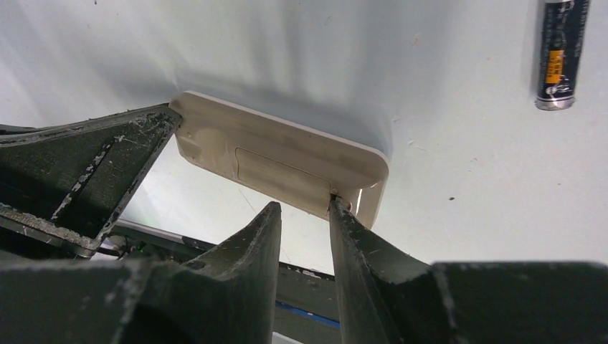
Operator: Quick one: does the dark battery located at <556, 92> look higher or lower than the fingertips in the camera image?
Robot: higher
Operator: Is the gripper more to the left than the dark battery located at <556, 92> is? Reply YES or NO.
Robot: YES
